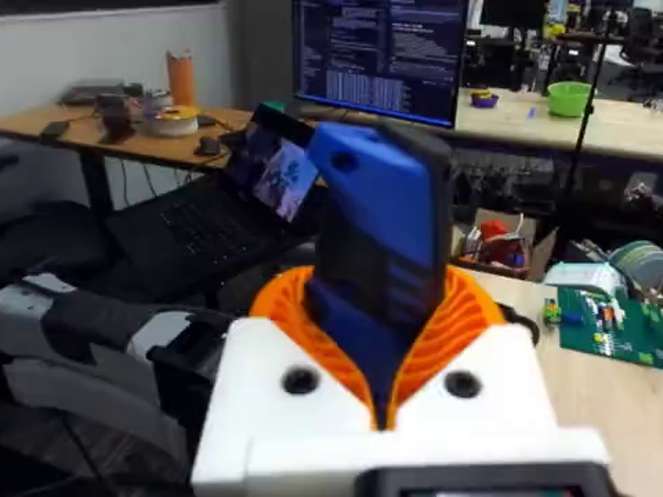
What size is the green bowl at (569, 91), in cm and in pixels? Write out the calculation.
Actual size ≈ 18.5 cm
Opposite edges: (549, 99), (586, 99)
Size in pixels = 586 − 549 = 37 px
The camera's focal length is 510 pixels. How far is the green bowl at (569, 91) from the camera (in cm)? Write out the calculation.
Depth = focal length × actual size / size in pixels = 510 × 18.5 / 37 = 255.0 cm
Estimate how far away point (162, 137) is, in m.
1.890
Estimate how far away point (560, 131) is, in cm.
245.2
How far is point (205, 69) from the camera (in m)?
3.332
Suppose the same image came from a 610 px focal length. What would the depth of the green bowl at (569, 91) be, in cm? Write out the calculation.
Depth = focal length × actual size / size in pixels = 610 × 18.5 / 37 = 305.0 cm
